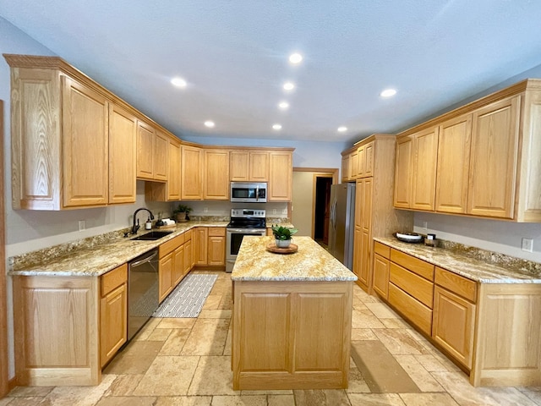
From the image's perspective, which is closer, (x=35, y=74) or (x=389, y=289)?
(x=35, y=74)

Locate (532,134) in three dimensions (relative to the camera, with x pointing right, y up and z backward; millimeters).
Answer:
(2092, 551, -1779)

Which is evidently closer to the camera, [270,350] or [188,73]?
[270,350]

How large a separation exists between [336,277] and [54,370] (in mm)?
2324

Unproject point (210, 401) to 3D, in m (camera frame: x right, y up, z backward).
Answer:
(-0.44, -1.46, -1.64)

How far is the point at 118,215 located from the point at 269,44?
9.04ft

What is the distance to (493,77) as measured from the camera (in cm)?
216

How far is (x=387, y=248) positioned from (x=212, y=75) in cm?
302

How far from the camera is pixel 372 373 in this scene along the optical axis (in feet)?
6.36

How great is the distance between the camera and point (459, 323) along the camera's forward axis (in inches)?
78.0

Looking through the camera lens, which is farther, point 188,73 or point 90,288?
point 188,73

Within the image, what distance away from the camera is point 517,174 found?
5.95 feet

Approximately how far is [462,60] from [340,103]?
1.20 metres

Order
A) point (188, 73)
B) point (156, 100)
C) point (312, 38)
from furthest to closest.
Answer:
point (156, 100) > point (188, 73) > point (312, 38)

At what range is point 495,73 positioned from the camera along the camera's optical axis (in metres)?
2.09

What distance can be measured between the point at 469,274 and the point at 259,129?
3517 mm

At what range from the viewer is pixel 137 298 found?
2332mm

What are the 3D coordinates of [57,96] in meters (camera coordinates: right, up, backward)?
(-1.63, 0.81, -1.70)

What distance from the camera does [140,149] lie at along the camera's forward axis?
296 cm

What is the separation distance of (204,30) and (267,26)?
1.48ft

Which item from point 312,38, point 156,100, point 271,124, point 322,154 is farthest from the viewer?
point 322,154

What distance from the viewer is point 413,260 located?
2557 millimetres

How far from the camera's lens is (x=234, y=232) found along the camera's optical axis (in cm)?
423
